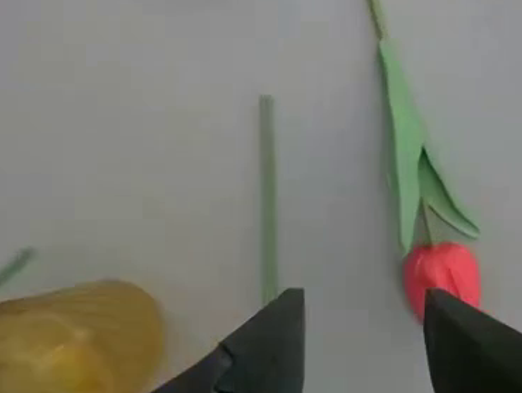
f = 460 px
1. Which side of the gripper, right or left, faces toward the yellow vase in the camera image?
left
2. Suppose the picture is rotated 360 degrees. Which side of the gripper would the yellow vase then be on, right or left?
left
